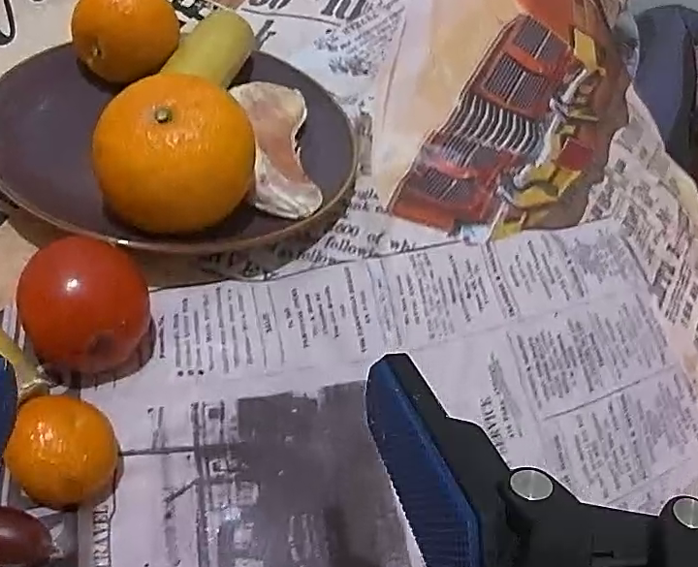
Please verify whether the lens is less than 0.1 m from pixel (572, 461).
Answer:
Nope
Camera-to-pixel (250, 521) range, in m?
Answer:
0.193
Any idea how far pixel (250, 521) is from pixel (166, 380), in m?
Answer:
0.062
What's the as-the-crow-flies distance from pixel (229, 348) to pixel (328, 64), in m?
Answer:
0.218
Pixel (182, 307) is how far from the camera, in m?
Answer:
0.235
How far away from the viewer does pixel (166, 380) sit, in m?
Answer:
0.215
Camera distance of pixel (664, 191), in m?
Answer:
0.358
